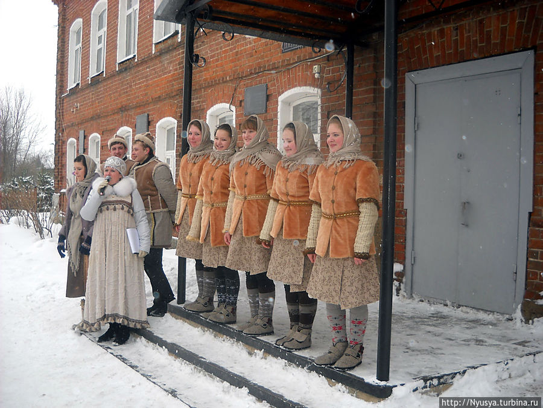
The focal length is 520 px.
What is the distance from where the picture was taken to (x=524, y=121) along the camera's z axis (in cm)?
489

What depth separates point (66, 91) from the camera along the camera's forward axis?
17375mm

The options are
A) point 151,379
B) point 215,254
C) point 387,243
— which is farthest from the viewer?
point 215,254

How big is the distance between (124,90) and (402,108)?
857 centimetres

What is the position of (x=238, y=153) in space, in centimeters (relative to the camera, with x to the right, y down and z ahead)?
(-31, -47, 485)

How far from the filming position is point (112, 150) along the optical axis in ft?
19.9

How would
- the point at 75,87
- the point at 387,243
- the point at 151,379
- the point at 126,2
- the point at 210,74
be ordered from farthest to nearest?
the point at 75,87 > the point at 126,2 > the point at 210,74 > the point at 151,379 > the point at 387,243

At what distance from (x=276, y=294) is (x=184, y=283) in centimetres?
132

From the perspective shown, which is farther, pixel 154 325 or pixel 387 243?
pixel 154 325

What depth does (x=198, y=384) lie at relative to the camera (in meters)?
4.21

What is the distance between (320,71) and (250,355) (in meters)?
4.03

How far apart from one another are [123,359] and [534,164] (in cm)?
420

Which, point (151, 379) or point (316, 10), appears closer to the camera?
point (151, 379)

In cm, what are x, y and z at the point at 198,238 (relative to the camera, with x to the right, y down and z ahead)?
(-74, 35, 528)

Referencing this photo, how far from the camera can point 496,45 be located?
5.08m

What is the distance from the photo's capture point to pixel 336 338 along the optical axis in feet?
13.0

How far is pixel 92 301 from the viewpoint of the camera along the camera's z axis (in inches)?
205

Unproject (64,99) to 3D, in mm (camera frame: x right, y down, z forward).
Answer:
(-6818, -3444, 17094)

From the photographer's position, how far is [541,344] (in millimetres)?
4367

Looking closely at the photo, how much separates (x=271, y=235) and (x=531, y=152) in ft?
8.44

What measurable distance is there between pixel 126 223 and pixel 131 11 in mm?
9310

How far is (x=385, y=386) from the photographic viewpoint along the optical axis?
3371mm

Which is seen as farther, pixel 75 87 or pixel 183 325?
pixel 75 87
